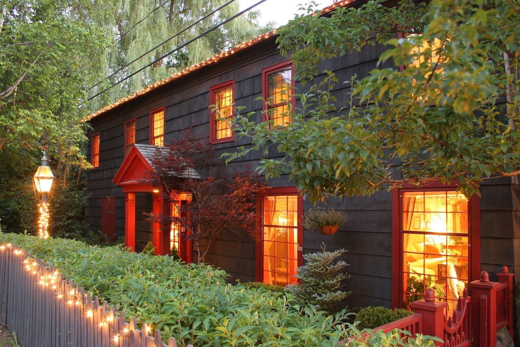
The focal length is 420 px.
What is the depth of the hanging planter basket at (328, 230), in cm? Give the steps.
Edges: (317, 228), (338, 228)
Real size ~ 35.2 cm
Size in pixels = 338 - 317 = 21 px
Distance from the camera = focal length * real size / size in pixels = 420 * 35.2 / 21 = 704.0 cm
